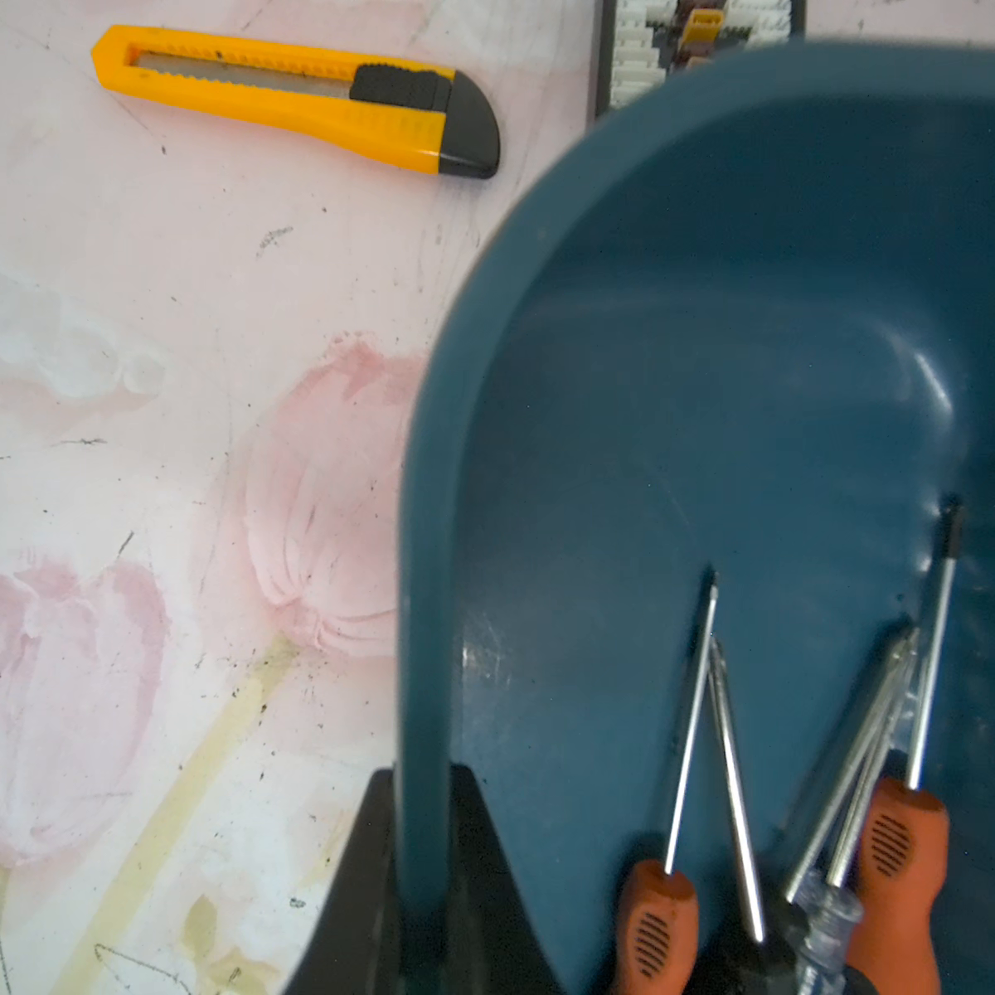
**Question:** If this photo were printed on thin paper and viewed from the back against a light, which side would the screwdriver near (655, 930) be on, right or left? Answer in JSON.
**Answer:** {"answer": "left"}

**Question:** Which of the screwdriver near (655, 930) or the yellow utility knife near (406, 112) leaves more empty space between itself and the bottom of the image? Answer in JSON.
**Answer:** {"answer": "the yellow utility knife"}

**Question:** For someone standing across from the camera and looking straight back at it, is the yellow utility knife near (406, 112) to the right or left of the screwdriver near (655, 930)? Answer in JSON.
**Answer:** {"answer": "right"}

